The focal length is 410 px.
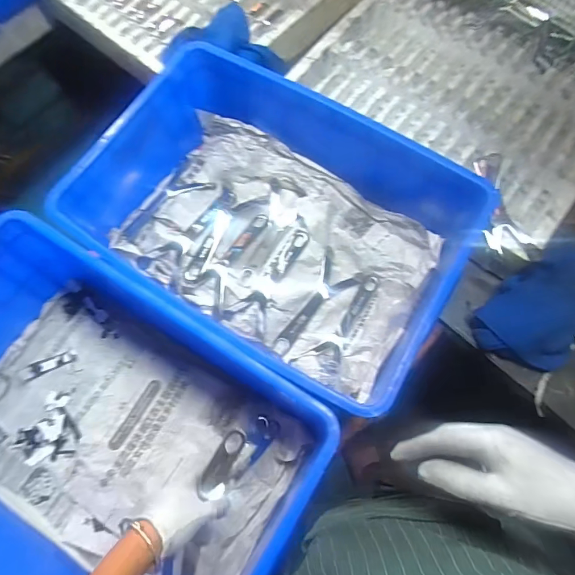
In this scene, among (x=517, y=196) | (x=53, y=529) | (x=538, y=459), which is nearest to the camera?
(x=538, y=459)

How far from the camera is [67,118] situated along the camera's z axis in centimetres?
162.0

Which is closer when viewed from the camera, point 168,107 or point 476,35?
point 168,107

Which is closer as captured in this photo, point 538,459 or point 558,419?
point 538,459

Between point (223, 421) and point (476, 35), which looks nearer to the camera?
point (223, 421)

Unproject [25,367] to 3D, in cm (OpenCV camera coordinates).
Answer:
(-42.0, 12.9, 65.5)

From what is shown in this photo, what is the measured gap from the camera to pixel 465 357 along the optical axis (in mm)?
699

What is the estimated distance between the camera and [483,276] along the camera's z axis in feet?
2.33

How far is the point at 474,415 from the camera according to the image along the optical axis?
71.0 centimetres

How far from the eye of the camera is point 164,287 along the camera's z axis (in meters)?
0.66

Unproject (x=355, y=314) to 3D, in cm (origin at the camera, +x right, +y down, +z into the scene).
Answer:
(10.7, 4.3, 64.6)

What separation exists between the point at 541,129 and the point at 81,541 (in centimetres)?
101.9

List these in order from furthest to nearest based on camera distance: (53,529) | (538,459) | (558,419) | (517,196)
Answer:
(517,196), (558,419), (53,529), (538,459)

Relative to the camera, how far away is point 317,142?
69.4cm

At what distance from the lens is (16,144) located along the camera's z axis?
1.53 meters

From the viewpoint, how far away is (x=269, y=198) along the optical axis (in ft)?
2.33

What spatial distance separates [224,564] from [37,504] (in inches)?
11.38

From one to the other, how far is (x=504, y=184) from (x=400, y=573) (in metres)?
0.66

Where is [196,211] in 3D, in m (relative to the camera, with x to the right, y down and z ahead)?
(-0.153, -0.128, 0.685)

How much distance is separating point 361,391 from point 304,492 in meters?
0.17

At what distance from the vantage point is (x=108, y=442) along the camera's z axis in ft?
2.02

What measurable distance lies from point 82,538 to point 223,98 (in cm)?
70.0

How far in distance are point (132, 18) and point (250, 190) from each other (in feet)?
1.57
